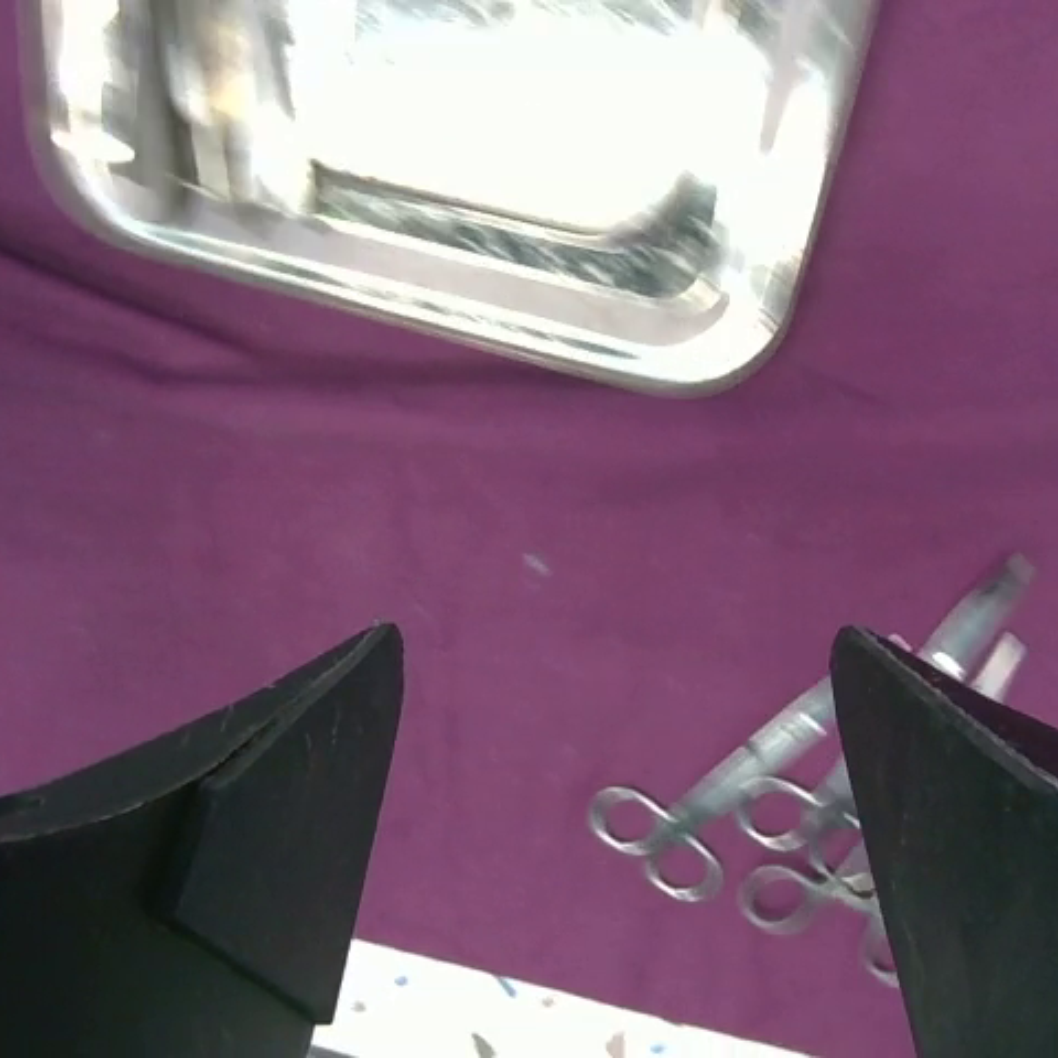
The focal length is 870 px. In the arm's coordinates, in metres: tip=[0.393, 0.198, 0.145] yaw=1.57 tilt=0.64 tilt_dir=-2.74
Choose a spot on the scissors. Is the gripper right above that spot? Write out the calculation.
Scissors: at (805, 721)
Where the gripper would land: (735, 483)
Gap right in the picture ≈ 0.025 m
Gap up in the picture ≈ -0.081 m
Picture right, in the arm's axes = (cos(yaw), sin(yaw)) = (cos(1.57), sin(1.57)) = (0.001, 1.000)
Picture up, in the arm's axes = (-sin(yaw), cos(yaw)) = (-1.000, 0.001)
Move = gap right × picture right + gap up × picture up = 0.025 × (0.001, 1.000) + (-0.081) × (-1.000, 0.001) = (0.081, 0.025) m
Target = tip + move = (0.393, 0.198) + (0.081, 0.025) = (0.474, 0.223) m
Distance to move = √(0.081² + 0.025²) = 0.085 m
Lined up (within 0.02 m)? 0.085 ≥ 0.02, so no
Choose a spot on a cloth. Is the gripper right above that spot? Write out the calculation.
Cloth: at (173, 472)
Where the gripper would land: (735, 483)
Gap right in the picture ≈ -0.211 m
Gap up in the picture ≈ -0.008 m
Picture right, in the arm's axes = (cos(yaw), sin(yaw)) = (cos(1.57), sin(1.57)) = (0.001, 1.000)
Picture up, in the arm's axes = (-sin(yaw), cos(yaw)) = (-1.000, 0.001)
Move = gap right × picture right + gap up × picture up = -0.211 × (0.001, 1.000) + (-0.008) × (-1.000, 0.001) = (0.008, -0.211) m
Target = tip + move = (0.393, 0.198) + (0.008, -0.211) = (0.401, -0.013) m
Distance to move = √(0.008² + (-0.211)²) = 0.211 m
Lined up (within 0.02 m)? 0.211 ≥ 0.02, so no
